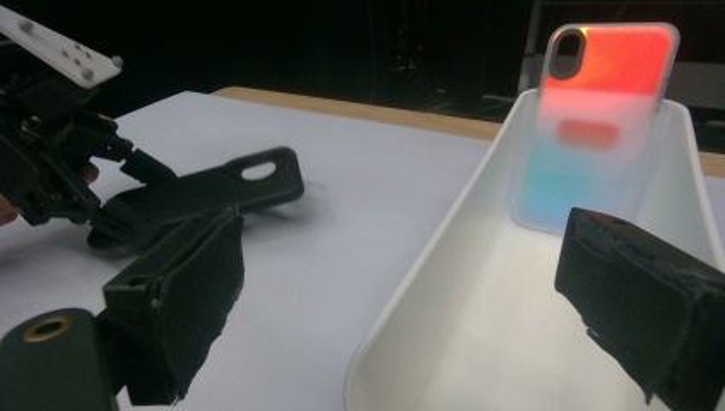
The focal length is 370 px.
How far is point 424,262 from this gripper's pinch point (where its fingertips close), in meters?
0.034

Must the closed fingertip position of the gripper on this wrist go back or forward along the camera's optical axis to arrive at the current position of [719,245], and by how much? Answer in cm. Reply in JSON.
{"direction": "forward", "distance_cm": 2.3}

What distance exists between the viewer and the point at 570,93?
265 millimetres

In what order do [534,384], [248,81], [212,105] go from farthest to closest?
[248,81], [212,105], [534,384]

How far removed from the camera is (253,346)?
8.79 inches

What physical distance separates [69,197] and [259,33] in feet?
4.762

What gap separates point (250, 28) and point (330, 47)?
0.329 m

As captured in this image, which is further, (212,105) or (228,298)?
(212,105)

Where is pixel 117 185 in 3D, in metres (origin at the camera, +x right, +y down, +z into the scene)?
(-0.262, -0.020, 0.396)

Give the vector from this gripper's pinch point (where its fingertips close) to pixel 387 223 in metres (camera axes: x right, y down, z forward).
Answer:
(0.013, 0.009, 0.199)

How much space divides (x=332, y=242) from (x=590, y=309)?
0.742 feet

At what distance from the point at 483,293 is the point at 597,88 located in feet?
0.536

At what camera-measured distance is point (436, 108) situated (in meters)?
2.079

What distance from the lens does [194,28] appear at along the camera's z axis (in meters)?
1.315

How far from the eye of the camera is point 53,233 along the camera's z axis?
332 mm

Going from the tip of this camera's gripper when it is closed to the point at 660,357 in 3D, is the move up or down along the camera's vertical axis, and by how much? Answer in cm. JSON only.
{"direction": "down", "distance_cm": 2.1}

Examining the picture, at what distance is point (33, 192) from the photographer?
232 millimetres

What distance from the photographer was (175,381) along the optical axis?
0.066m

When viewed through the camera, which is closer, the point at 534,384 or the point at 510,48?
the point at 534,384

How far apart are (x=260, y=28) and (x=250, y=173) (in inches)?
51.56

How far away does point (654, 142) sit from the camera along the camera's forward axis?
25.0 centimetres

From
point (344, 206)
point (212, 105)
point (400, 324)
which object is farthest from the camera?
point (212, 105)

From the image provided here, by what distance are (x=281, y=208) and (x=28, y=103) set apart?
0.186 metres

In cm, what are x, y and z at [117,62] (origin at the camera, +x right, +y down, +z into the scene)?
(-17.8, -10.3, 26.8)

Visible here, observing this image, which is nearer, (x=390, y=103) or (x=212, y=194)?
(x=212, y=194)

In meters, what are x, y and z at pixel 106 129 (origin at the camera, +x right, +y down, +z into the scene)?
(-0.212, -0.063, 0.307)

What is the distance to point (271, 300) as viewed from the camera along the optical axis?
0.252 metres
